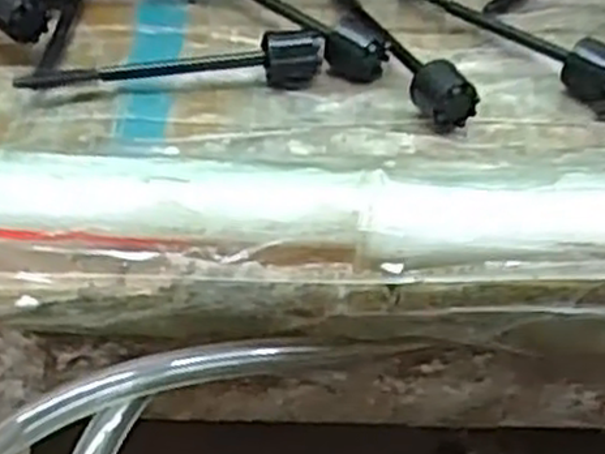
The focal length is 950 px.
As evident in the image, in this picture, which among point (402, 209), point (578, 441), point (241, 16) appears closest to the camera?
point (402, 209)

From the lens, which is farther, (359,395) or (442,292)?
(359,395)

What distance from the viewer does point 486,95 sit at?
0.286 m

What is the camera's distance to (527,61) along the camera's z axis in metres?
0.301

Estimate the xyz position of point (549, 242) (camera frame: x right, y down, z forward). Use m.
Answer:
(0.057, 0.004, 0.220)

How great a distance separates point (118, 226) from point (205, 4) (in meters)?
0.120

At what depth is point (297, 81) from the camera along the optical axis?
286 millimetres

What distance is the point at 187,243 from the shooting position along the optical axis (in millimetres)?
222

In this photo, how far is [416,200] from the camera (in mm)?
220

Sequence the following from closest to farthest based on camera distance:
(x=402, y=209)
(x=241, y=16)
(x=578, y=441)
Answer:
(x=402, y=209) → (x=578, y=441) → (x=241, y=16)

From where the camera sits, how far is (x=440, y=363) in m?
0.310

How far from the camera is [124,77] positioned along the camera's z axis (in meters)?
0.284

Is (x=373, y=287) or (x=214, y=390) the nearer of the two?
(x=373, y=287)

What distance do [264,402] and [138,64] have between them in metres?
0.113

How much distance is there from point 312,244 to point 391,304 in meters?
0.024

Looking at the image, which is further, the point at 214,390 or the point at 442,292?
the point at 214,390

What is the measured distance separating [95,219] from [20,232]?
0.059ft

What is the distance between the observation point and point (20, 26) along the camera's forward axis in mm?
278

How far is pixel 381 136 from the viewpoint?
0.263 m

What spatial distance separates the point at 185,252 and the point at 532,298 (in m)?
0.083

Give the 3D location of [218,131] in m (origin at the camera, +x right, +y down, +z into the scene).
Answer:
(-0.024, -0.027, 0.268)

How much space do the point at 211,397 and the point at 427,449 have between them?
0.232 feet

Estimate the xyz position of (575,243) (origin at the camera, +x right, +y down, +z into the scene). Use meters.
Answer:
(0.063, 0.004, 0.221)
